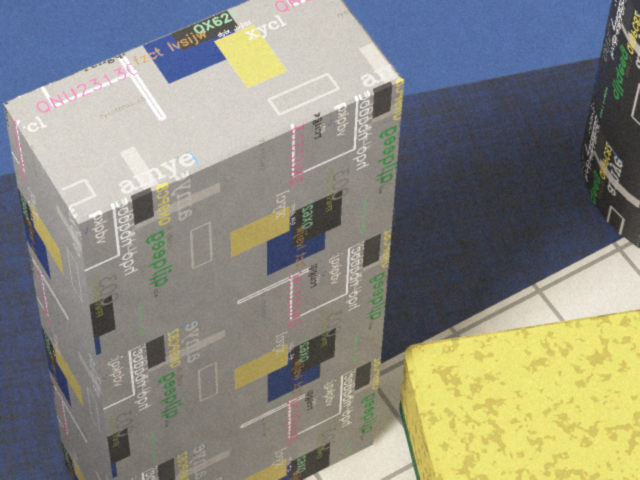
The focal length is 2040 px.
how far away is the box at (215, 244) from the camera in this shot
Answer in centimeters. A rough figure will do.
About 50 centimetres from the camera.

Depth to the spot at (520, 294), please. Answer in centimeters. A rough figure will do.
Maybe 67 centimetres.

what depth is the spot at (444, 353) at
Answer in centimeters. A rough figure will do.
Somewhere near 61 centimetres.

